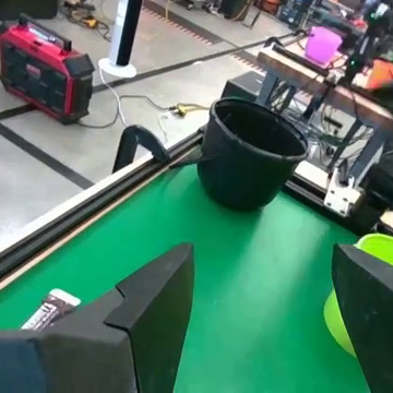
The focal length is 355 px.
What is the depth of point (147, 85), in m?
2.860
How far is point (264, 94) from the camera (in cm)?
175.6
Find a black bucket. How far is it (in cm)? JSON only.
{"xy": [250, 164], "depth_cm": 53.1}
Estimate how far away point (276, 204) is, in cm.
66.8
